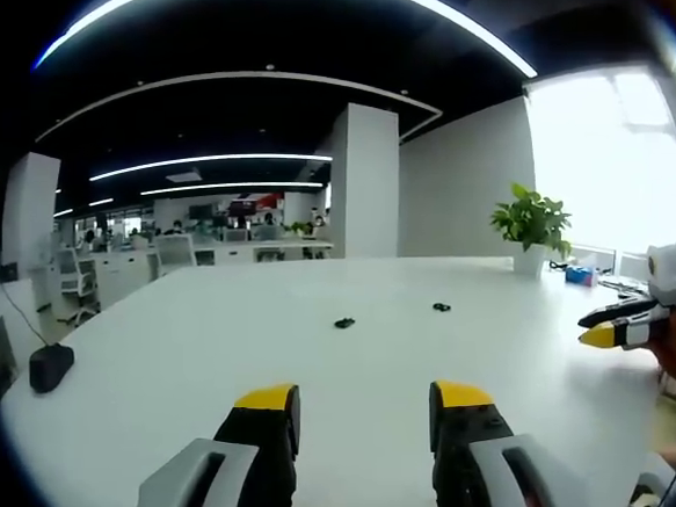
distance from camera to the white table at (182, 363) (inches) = 8.5
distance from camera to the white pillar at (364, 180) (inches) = 107.1
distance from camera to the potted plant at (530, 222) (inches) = 27.3
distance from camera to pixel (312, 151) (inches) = 175.8
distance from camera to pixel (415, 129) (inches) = 122.1
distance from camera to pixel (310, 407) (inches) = 6.7
